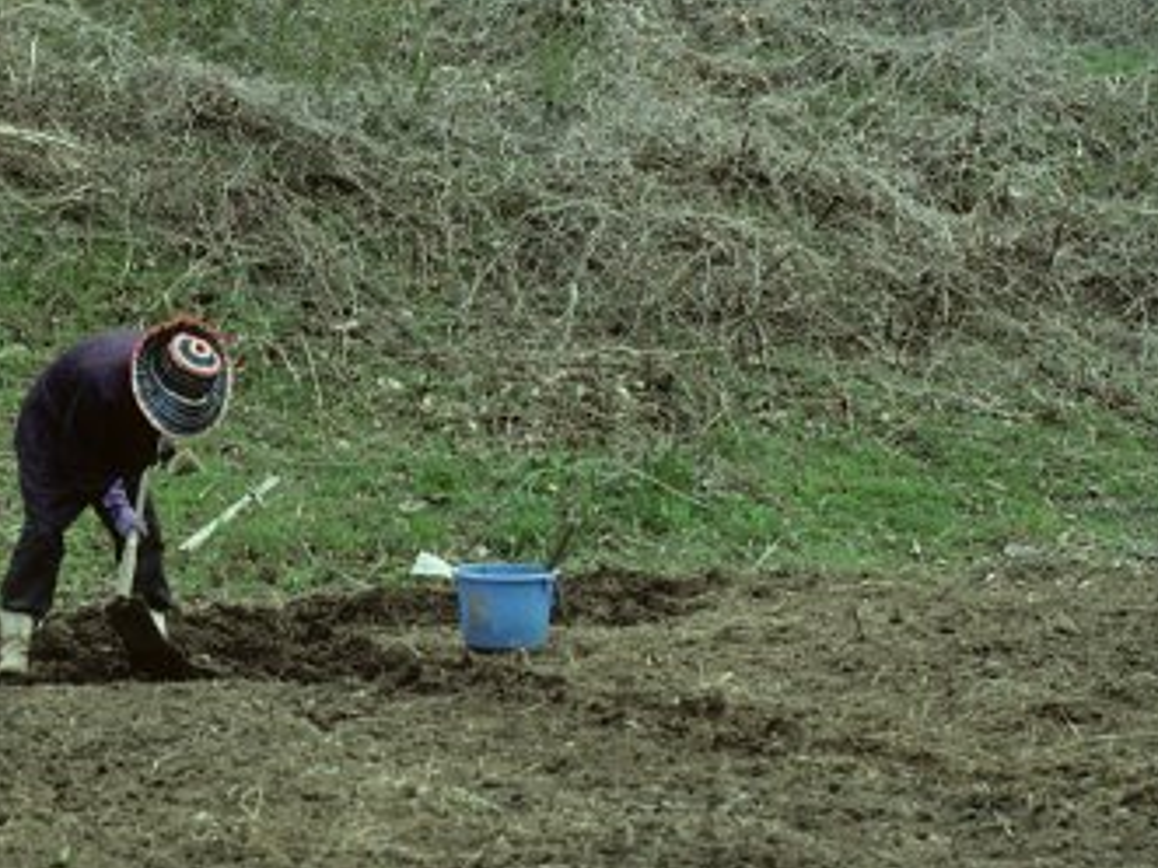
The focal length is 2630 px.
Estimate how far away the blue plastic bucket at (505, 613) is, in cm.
919.5
